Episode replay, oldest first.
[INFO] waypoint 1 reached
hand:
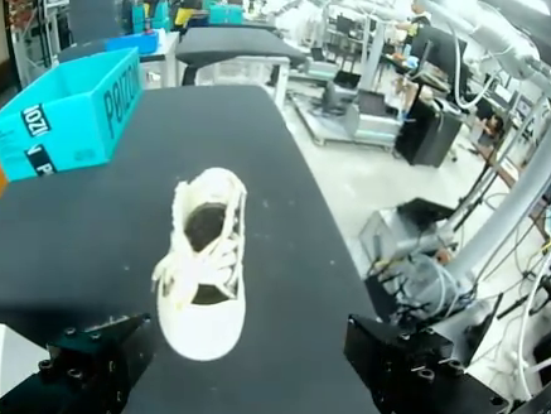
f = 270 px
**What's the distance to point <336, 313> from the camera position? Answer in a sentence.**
I'd say 31.8cm.

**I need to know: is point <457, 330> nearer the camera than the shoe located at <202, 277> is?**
no

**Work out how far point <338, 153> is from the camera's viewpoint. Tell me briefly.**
200.4cm or so.

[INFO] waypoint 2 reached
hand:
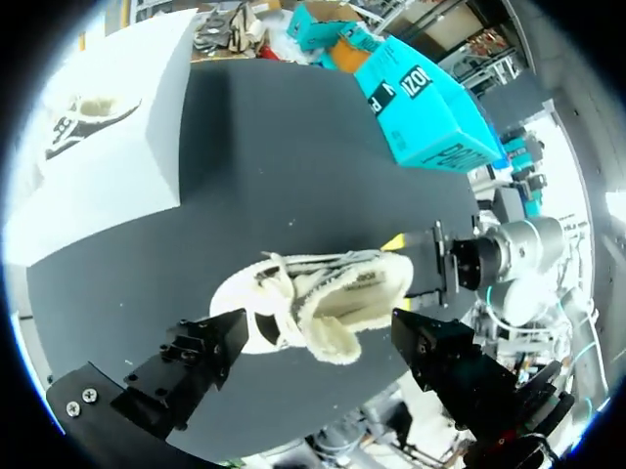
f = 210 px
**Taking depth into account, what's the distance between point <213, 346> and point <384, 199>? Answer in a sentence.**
They're about 34.7cm apart.

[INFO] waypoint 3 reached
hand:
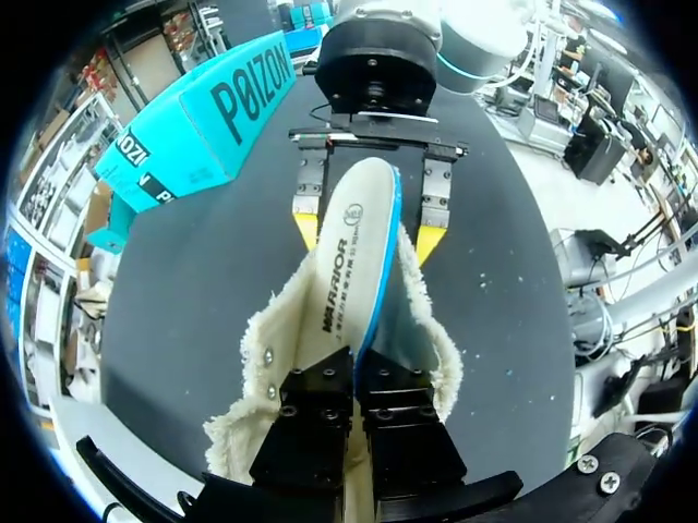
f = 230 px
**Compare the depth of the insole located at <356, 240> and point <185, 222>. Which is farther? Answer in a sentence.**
I'd go with point <185, 222>.

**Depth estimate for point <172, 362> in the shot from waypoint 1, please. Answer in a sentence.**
It's roughly 23.8cm from the lens.

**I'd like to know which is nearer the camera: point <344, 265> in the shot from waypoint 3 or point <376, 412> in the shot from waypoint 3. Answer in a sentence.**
Pretty sure it's point <376, 412> in the shot from waypoint 3.

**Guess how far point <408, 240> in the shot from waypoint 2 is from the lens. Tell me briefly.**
Roughly 27.5cm.

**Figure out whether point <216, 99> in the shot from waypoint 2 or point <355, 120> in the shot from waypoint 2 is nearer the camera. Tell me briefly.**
Closer: point <216, 99> in the shot from waypoint 2

